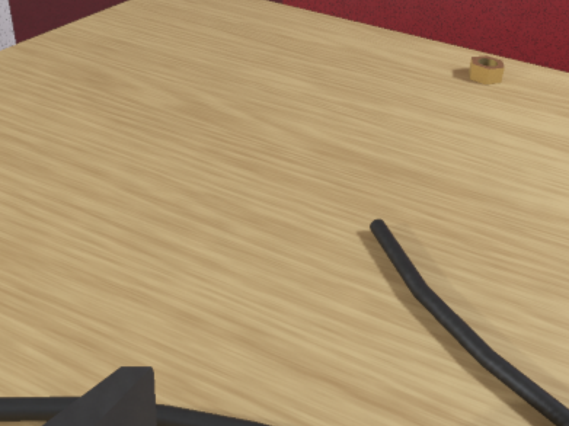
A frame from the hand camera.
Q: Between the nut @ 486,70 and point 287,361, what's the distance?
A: As the crow flies, the nut @ 486,70 to point 287,361 is 25.5 cm.
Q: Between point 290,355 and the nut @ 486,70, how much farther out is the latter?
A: The distance from the camera to the nut @ 486,70 minus the distance to point 290,355 comes out to 18.0 cm.
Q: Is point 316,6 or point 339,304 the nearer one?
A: Checking point 316,6 against point 339,304, the one with less depth is point 339,304.
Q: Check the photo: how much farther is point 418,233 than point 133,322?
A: The depth offset of point 418,233 relative to point 133,322 is 4.7 cm.
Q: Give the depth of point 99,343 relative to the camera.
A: The camera is separated from point 99,343 by 23.1 cm.
